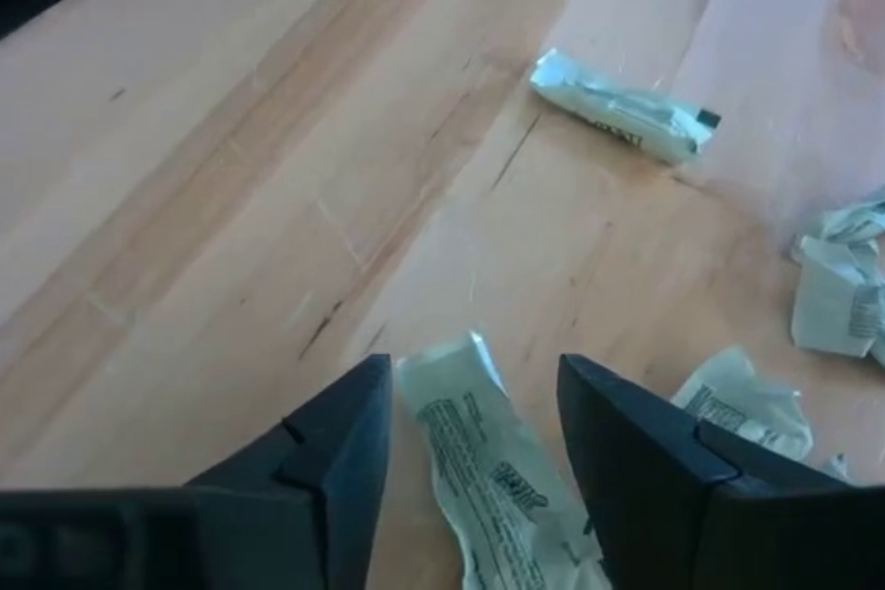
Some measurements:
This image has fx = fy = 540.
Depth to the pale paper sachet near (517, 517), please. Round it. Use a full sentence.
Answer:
The pale paper sachet near (517, 517) is at a depth of 11 centimetres.
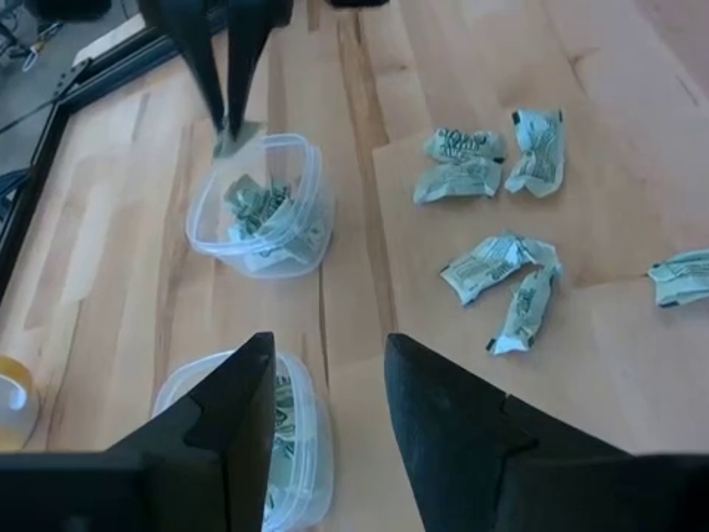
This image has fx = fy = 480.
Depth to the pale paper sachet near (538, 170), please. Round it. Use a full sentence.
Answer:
The pale paper sachet near (538, 170) is at a depth of 26 centimetres.
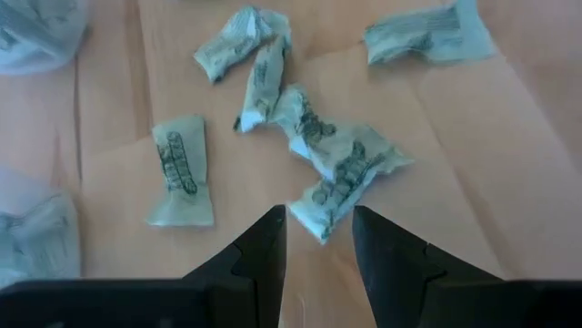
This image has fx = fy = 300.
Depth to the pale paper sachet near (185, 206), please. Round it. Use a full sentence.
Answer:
The pale paper sachet near (185, 206) is at a depth of 13 centimetres.
